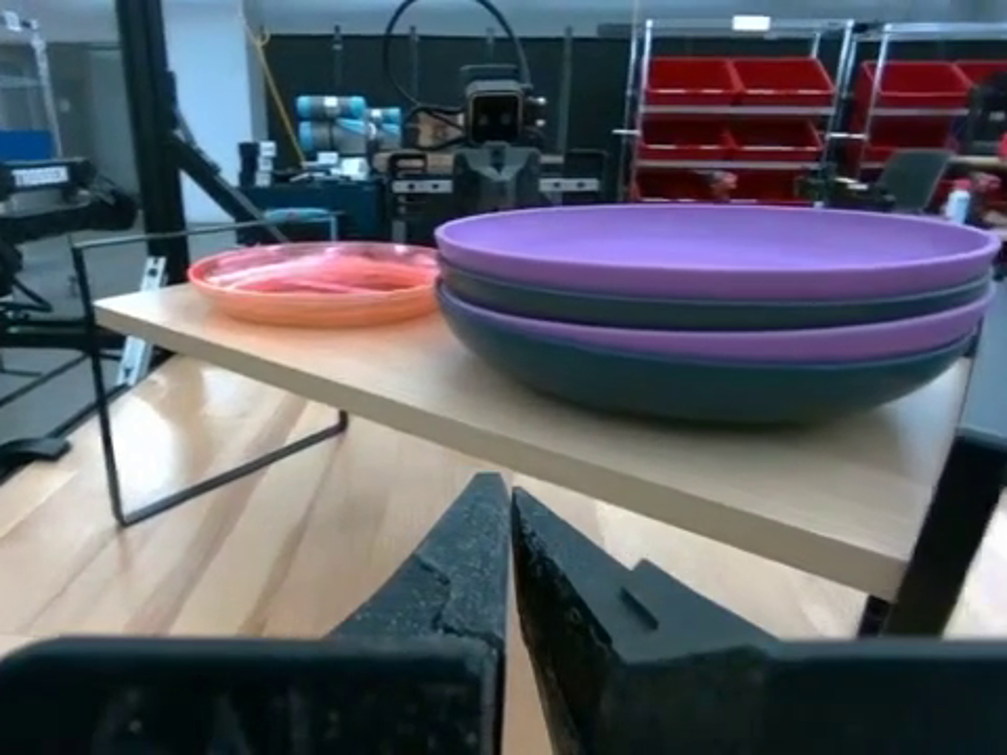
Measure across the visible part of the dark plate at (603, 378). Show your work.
Physical size ~ 13.6 cm
Opposite edges: (473, 351), (920, 387)
Size in the image = sqrt((920 - 473)**2 + (387 - 351)**2) = 448 px
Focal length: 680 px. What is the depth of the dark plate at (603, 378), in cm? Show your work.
Depth = focal length * physical size / size in the image = 680 * 13.6 / 448 = 20.6 cm
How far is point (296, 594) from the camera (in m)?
0.348
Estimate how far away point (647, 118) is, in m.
3.391
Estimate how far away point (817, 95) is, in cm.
318.6
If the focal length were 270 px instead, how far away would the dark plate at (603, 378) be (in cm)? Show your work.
Depth = focal length * physical size / size in the image = 270 * 13.6 / 448 = 8.2 cm
